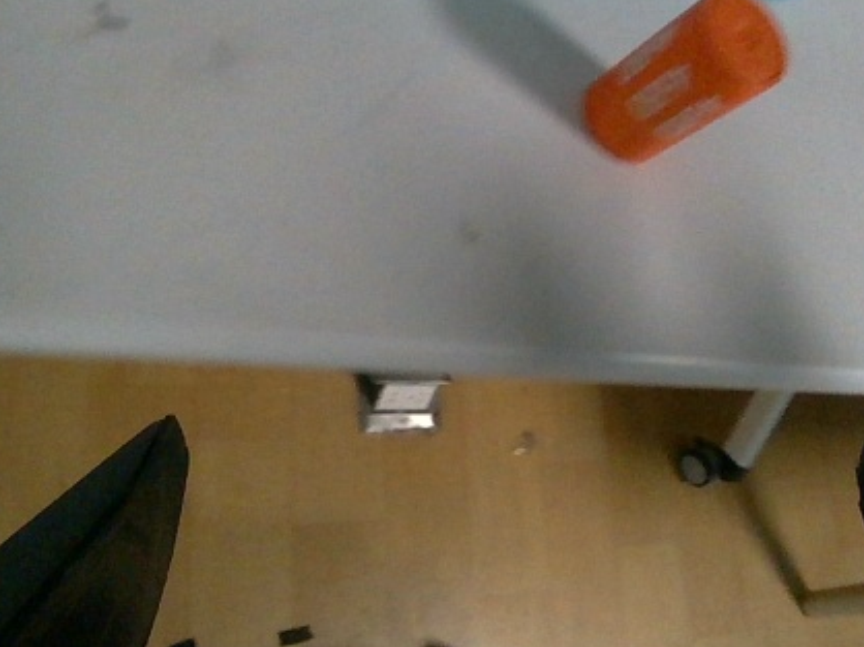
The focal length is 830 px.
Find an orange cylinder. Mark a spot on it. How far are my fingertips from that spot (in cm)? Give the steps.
Where the fingertips would meet: at (503, 427), depth ≈ 10.2 cm
Orange cylinder: at (718, 54), depth ≈ 31.5 cm
Ahead = object depth - fingertip depth = 31.5 - 10.2 = 21.3 cm
Right of the fingertips ≈ 10.1 cm
Down from the fingertips ≈ -9.8 cm
Total distance = √(ahead² + right² + down²) = √(21.3² + 10.1² + (-9.8)²) = 25.5 cm
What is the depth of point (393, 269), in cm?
31.4
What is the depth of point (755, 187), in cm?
42.6
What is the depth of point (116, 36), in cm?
29.4
